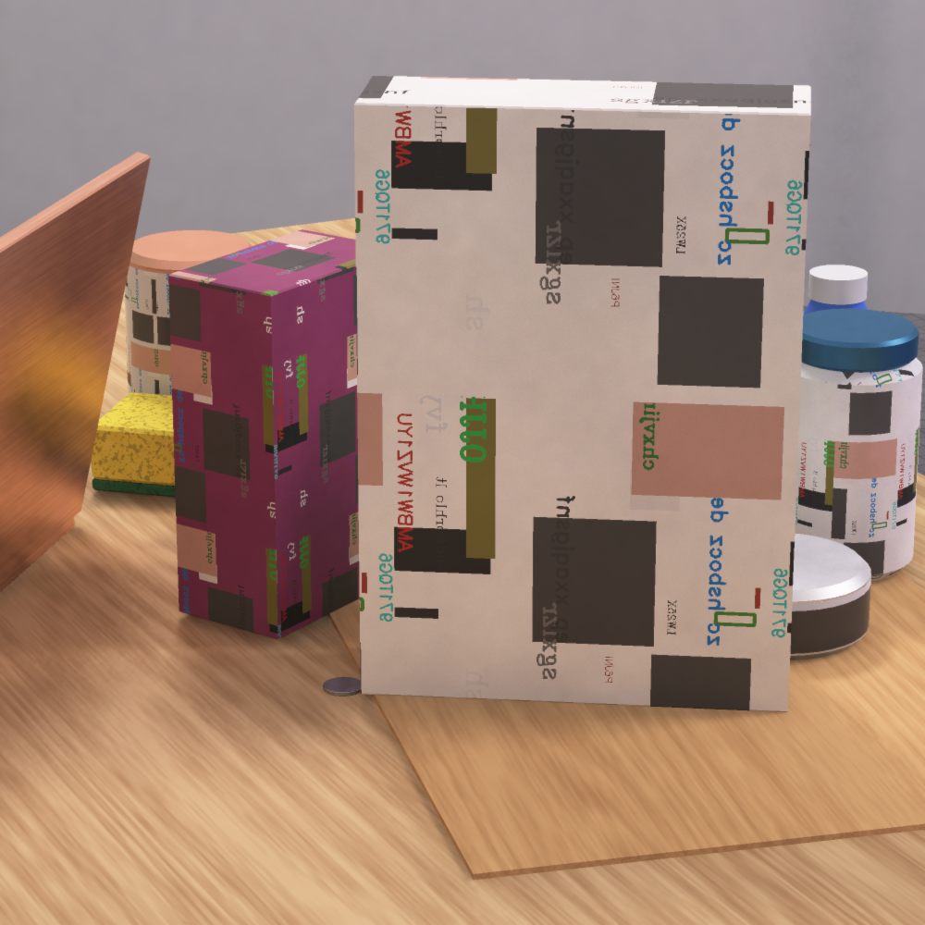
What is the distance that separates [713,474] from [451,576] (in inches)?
4.97

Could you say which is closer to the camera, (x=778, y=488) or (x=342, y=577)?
(x=778, y=488)

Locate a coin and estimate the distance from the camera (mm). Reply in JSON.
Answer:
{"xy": [342, 686], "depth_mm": 1411}

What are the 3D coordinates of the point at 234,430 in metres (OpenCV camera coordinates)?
(-0.106, -0.015, 1.442)

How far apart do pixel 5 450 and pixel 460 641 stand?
0.24 meters

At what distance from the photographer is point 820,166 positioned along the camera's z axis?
162.09 inches

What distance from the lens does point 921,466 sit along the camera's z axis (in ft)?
11.68

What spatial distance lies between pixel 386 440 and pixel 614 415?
0.10 m

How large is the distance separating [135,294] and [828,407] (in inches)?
16.36

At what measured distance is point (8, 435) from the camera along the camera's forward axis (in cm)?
146.1

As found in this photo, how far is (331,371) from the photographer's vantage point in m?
1.46

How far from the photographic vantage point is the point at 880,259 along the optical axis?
4.14m

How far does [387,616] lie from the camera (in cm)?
138.7

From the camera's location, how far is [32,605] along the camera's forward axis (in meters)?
1.51

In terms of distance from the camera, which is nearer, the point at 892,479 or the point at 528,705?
the point at 528,705

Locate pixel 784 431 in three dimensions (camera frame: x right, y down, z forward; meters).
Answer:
(0.140, -0.013, 1.339)

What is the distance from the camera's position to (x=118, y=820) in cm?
128.3

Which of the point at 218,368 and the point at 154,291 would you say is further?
the point at 154,291
